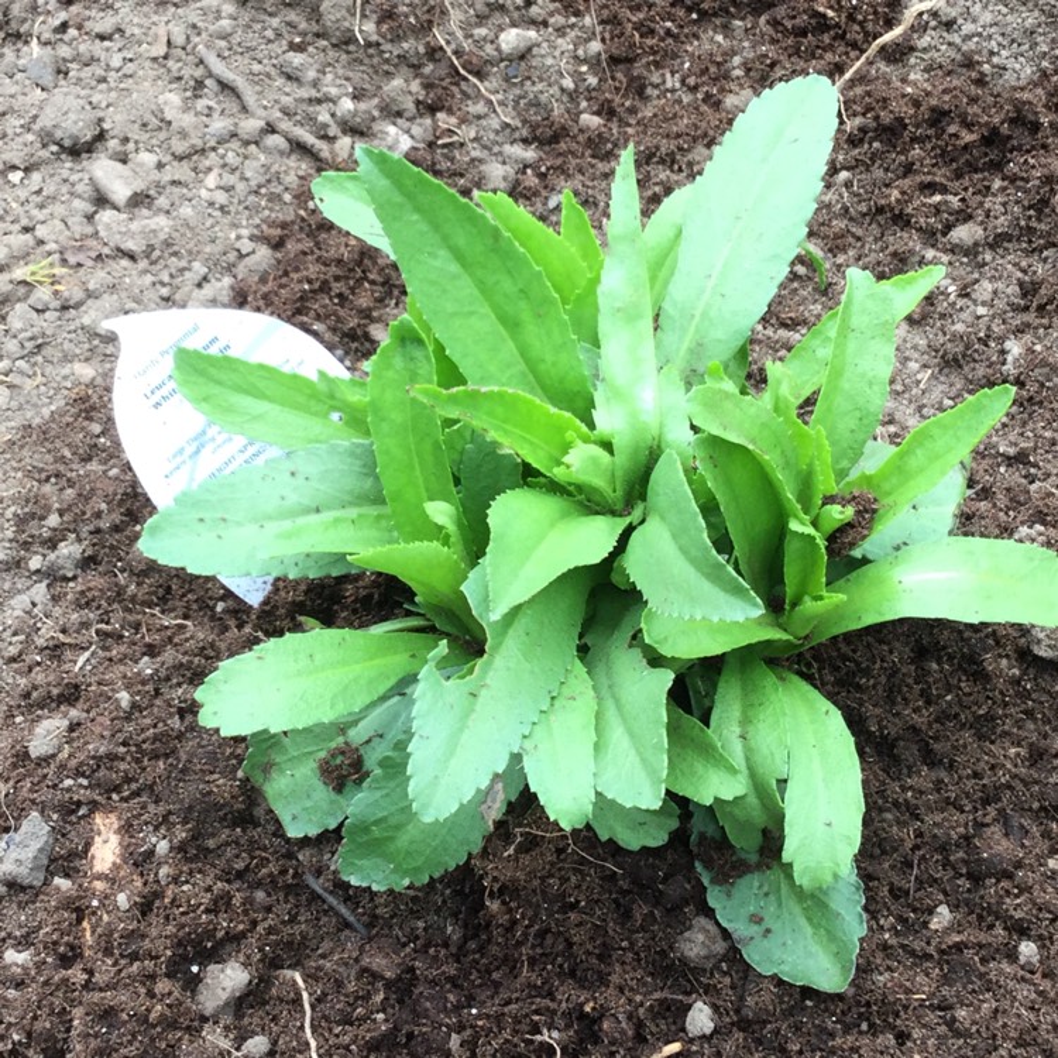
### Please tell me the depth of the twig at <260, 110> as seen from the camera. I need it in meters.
Estimated at 0.609 meters.

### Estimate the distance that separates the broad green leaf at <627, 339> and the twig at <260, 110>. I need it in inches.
Roughly 8.4 inches in a straight line.

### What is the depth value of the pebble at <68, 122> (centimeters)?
I'd estimate 59.8 centimeters.

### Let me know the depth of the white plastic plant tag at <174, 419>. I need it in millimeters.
The camera is 537 millimeters from the white plastic plant tag at <174, 419>.

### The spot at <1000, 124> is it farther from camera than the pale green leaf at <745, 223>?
Yes.

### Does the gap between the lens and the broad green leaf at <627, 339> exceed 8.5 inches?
Yes.

